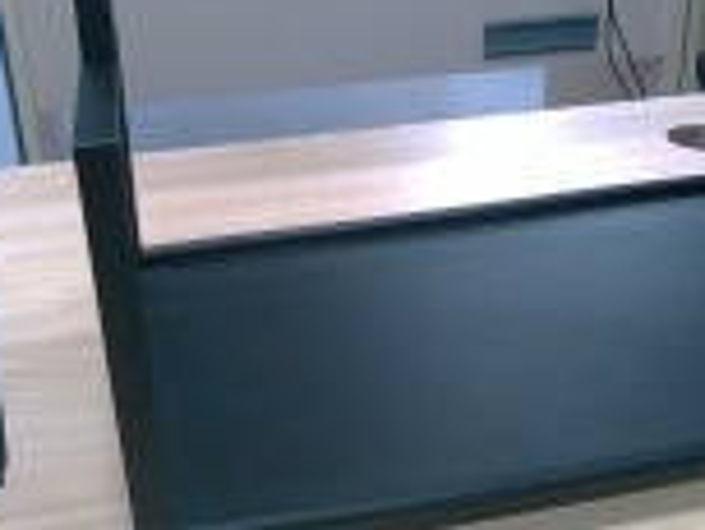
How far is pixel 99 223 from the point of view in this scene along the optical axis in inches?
8.58

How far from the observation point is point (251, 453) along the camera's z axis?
1.082ft

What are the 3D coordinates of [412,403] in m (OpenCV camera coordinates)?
(0.021, 0.048, 0.353)

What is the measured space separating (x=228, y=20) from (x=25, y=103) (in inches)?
14.29

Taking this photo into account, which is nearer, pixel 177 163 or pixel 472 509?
pixel 472 509

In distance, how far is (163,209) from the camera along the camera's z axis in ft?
1.788

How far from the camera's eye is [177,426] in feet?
1.133

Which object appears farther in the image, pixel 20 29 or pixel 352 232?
pixel 20 29

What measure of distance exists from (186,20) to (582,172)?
1170 mm

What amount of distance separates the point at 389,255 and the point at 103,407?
0.149m

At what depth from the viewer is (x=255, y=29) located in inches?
65.33

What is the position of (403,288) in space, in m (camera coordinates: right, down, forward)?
(0.021, 0.010, 0.431)

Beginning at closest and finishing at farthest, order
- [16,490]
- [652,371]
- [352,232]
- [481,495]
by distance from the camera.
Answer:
[481,495], [16,490], [652,371], [352,232]

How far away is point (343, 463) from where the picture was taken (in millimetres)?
323

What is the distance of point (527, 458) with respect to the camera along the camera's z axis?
32.5cm

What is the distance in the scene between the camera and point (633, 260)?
1.480 feet

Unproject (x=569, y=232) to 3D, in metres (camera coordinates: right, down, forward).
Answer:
(0.102, -0.016, 0.478)

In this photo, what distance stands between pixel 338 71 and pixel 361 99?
7.6 cm

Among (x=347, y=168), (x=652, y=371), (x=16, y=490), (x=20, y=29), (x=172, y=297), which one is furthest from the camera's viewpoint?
(x=20, y=29)

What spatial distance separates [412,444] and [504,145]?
33.8cm

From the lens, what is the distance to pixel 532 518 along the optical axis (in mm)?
318

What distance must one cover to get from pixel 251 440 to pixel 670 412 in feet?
0.469

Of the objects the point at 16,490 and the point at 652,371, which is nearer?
the point at 16,490
